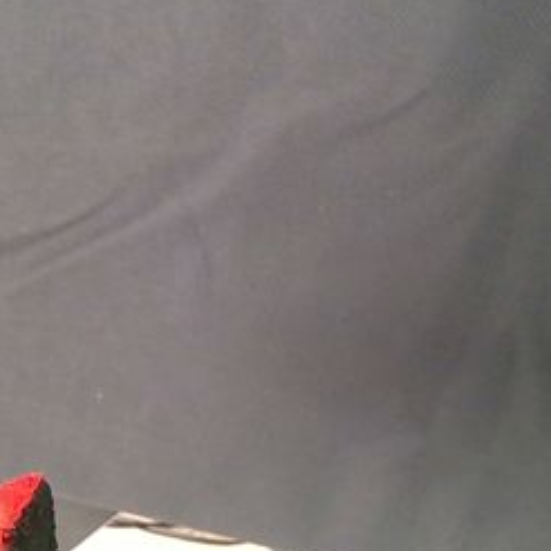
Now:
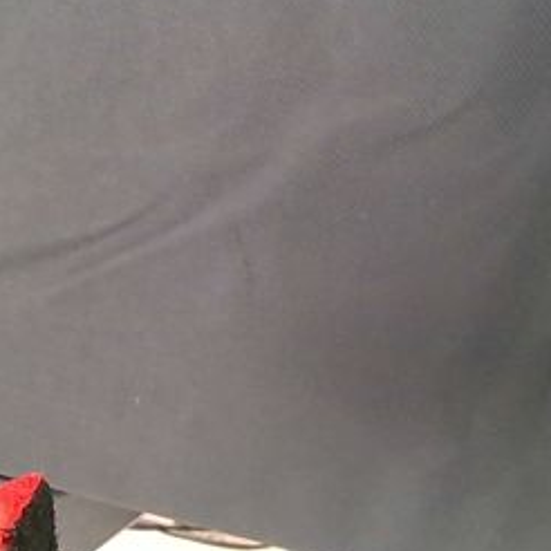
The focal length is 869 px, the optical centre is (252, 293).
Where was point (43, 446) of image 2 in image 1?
[6, 444]
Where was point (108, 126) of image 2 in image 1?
[63, 119]
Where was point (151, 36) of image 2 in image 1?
[103, 28]
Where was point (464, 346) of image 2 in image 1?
[425, 336]
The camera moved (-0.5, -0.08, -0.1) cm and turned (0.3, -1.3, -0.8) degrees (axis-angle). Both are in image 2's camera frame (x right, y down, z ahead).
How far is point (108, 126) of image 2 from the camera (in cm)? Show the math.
In image 1: (63, 119)
Lens distortion: small
With the camera's turn undone = (63, 119) rotated by (-0.3, 1.3, 0.8) degrees = (86, 122)
Shift in x = 86 - 108 = -22 px
Pixels from centre = 86 - 252 = -166 px
Depth = (focal length · move right - pixels from centre · move ahead) / shift = (869 · (-0.5) - (-166) · (-0.1)) / (-22) = (-434.5 - 16.6) / (-22) = -451.1 / (-22) = 20.5 cm
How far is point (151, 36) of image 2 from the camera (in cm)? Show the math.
In image 1: (103, 28)
Lens distortion: small
With the camera's turn undone = (103, 28) rotated by (-0.3, 1.3, 0.8) degrees = (127, 32)
Shift in x = 127 - 151 = -24 px
Pixels from centre = 127 - 252 = -125 px
Depth = (focal length · move right - pixels from centre · move ahead) / shift = (869 · (-0.5) - (-125) · (-0.1)) / (-24) = (-434.5 - 12.5) / (-24) = -447 / (-24) = 18.6 cm
